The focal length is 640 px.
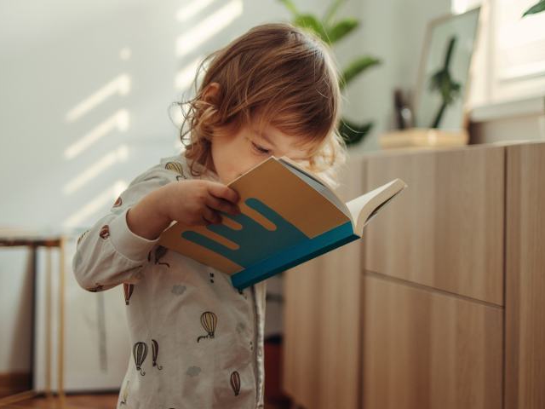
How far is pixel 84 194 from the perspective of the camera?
9.51 feet

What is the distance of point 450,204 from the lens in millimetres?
1550

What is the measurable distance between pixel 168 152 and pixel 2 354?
1.13 m

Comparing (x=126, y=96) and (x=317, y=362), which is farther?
(x=126, y=96)

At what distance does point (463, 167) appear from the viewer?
4.94ft

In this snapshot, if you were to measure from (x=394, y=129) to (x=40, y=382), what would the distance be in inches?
69.7

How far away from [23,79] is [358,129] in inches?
57.8

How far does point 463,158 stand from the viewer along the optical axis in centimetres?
151

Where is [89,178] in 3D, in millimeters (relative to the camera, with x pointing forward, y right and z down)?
(2900, -814, -116)

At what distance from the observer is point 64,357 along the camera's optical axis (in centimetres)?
273

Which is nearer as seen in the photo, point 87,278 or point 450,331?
point 87,278

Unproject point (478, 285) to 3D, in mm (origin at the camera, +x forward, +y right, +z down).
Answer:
(1455, 475, 186)

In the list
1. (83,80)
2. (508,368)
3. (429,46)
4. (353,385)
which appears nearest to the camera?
(508,368)

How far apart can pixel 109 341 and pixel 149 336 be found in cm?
194

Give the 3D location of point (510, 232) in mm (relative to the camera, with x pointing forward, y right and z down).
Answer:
(1354, 513, 60)

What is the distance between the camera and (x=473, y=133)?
2.27 metres

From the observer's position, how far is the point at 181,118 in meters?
3.06

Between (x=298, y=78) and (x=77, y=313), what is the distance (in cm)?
208

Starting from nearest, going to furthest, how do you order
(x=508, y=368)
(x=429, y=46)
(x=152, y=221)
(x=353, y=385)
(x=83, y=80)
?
(x=152, y=221)
(x=508, y=368)
(x=353, y=385)
(x=429, y=46)
(x=83, y=80)

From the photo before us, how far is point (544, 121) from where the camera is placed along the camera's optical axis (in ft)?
4.98

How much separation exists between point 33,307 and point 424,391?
1.86 meters

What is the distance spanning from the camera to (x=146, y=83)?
2937mm

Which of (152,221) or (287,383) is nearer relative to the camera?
(152,221)
